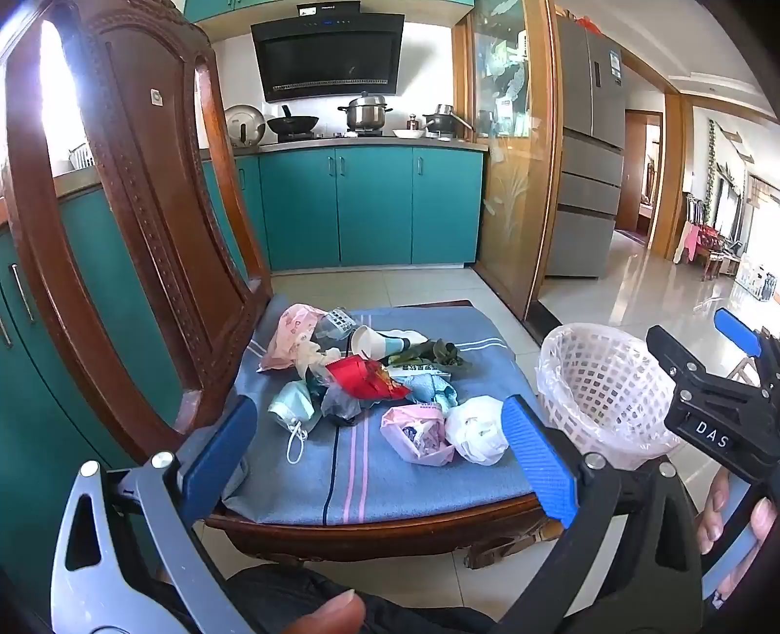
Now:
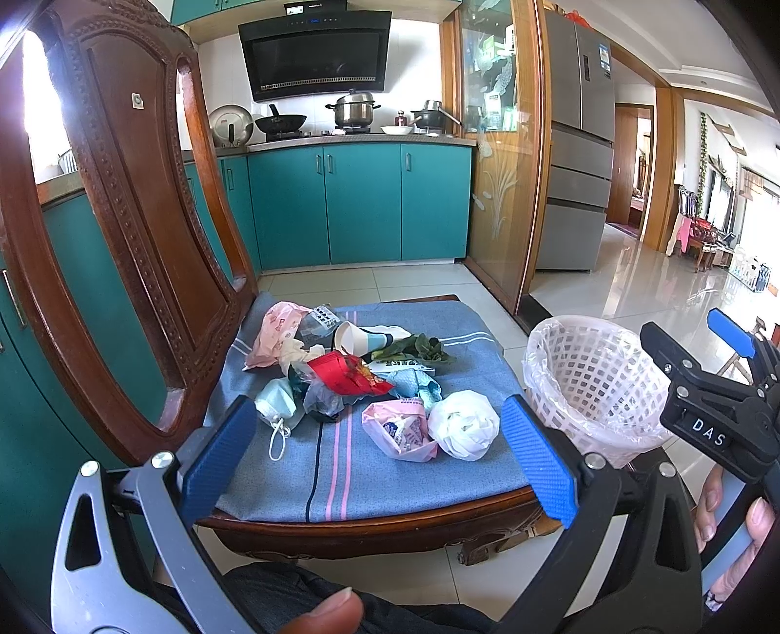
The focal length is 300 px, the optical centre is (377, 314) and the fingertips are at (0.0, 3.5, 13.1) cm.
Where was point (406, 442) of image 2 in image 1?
[424, 447]
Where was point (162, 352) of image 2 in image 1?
[179, 353]
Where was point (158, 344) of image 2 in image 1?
[176, 345]
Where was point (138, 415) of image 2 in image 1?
[154, 416]
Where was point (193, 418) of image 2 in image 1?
[208, 420]
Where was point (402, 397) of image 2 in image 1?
[420, 401]
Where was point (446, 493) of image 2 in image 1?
[462, 497]
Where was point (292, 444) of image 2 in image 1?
[309, 447]
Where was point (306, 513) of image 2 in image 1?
[324, 516]
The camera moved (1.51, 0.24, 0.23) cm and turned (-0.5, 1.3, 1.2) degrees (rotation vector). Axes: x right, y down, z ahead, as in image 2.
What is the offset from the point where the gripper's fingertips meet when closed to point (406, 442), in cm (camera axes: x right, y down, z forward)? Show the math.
Match in image 1: (424, 447)
Lens distortion: too large to triangulate
Depth by eye: about 27.1 cm
Right of the camera: about 2.8 cm
Down from the camera: about 12.5 cm
Offset = (right, down, depth) - fingertips = (2.8, 12.5, 27.1) - (0.0, 3.5, 13.1) = (2.8, 9.0, 14.0) cm
Between the fingers? no
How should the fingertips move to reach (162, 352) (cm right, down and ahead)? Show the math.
Match in image 1: (179, 353)
Lens distortion: too large to triangulate
Depth by eye: about 24.9 cm
Right of the camera: about -22.1 cm
Down from the camera: about 3.9 cm
Offset = (right, down, depth) - fingertips = (-22.1, 3.9, 24.9) - (0.0, 3.5, 13.1) = (-22.1, 0.4, 11.8) cm
Between the fingers? no
